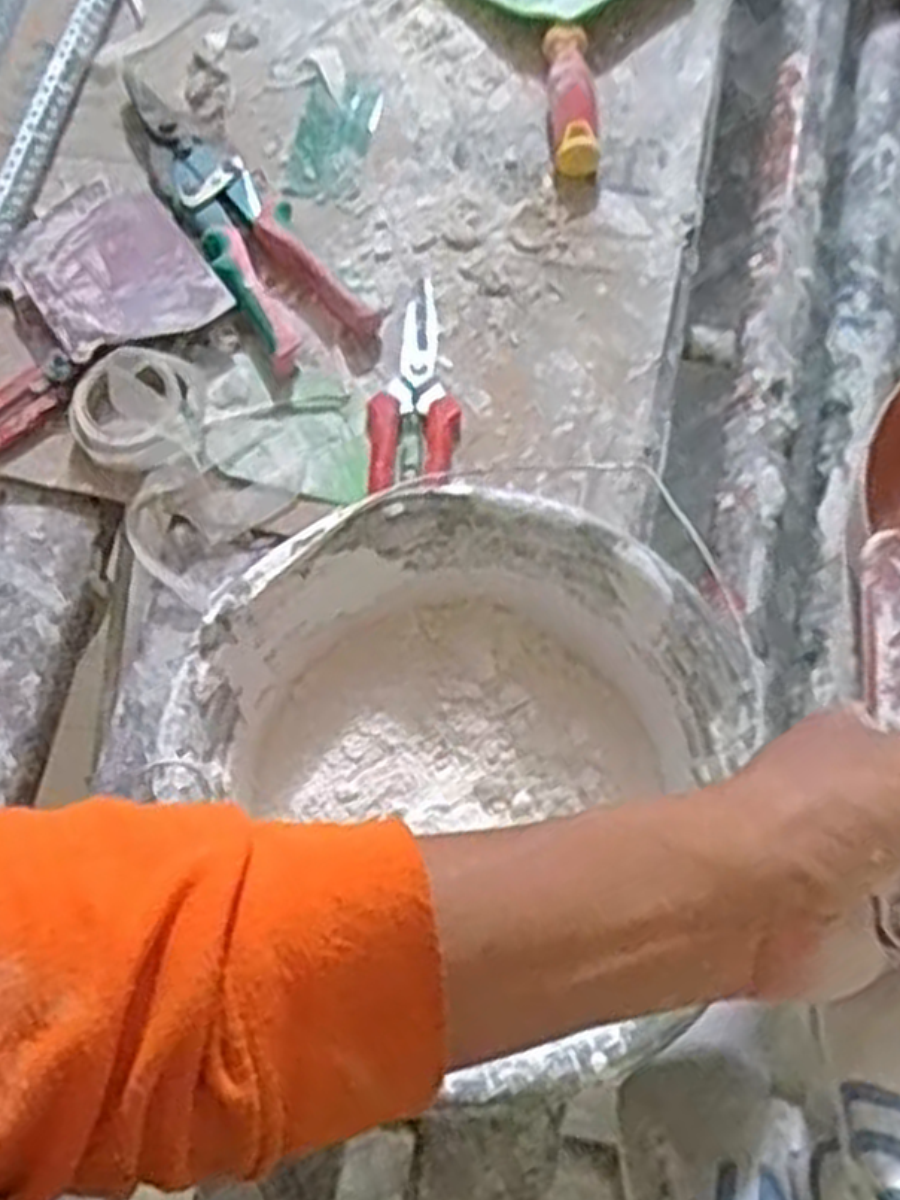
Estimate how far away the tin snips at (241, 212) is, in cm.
73.2
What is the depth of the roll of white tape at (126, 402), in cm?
69.0
